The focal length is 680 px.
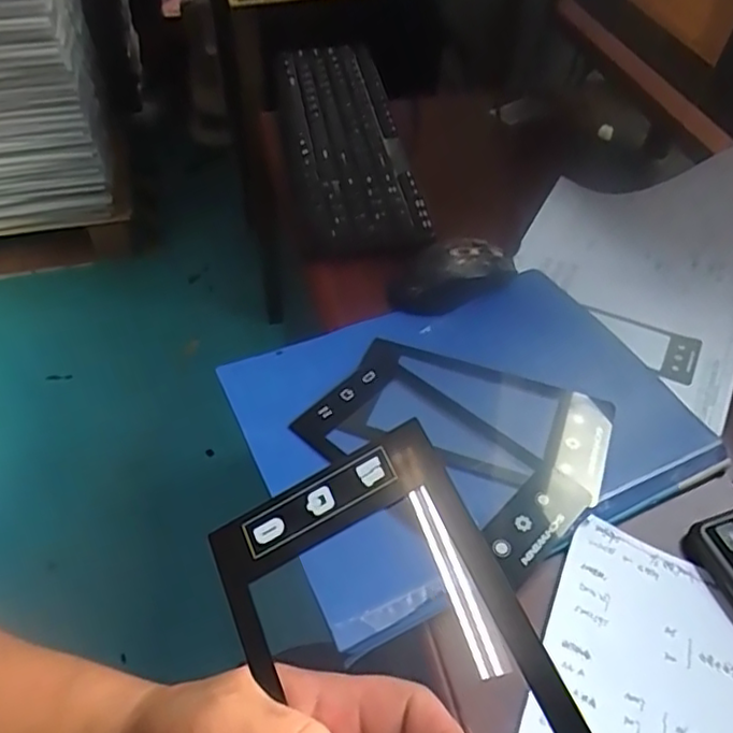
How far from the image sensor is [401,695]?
0.244 m

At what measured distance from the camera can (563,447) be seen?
0.495 m

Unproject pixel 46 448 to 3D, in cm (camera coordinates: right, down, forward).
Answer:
(-76.1, 19.6, 161.8)

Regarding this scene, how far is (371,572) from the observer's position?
1.414ft

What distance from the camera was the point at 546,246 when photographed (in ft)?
2.157

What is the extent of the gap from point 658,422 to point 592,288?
0.157m

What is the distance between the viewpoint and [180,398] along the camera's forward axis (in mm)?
1582

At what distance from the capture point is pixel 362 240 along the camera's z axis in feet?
2.063

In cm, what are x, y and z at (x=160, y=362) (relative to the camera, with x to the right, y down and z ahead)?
(-45.8, -0.8, 151.3)

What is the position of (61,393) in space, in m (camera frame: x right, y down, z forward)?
(-0.697, 0.063, 1.554)

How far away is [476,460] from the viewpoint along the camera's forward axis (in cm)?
48.0

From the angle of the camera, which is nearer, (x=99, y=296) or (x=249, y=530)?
(x=249, y=530)

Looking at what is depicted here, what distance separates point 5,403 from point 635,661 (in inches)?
59.20

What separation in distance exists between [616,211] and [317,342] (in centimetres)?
34.9

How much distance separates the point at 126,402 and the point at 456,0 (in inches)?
42.84

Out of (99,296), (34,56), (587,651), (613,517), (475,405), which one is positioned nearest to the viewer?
(587,651)

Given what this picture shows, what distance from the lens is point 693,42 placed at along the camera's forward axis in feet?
2.041

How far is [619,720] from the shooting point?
388mm

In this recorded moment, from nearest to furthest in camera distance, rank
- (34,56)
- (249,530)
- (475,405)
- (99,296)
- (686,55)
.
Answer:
(249,530) < (475,405) < (686,55) < (34,56) < (99,296)

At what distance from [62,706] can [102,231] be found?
4.362 feet

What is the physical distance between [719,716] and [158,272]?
4.349ft

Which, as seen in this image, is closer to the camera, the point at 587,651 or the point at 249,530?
the point at 249,530

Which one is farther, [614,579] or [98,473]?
[98,473]
